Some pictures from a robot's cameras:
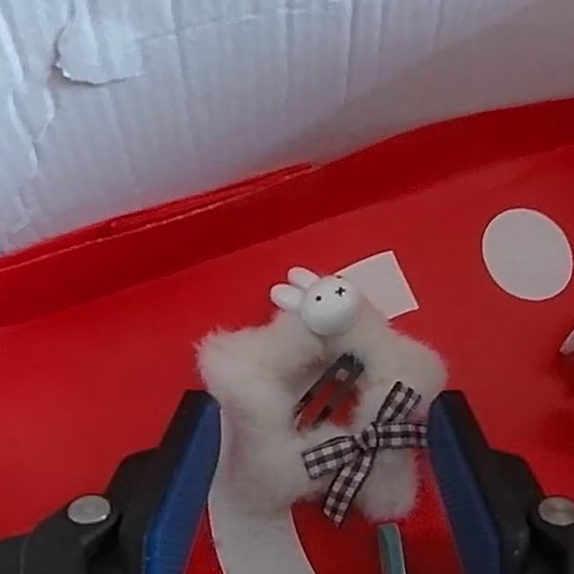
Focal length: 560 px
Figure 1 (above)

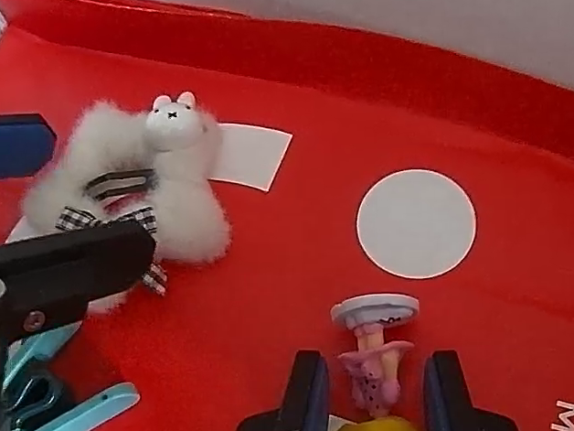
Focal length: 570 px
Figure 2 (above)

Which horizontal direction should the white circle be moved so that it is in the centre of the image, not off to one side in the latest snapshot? Left.
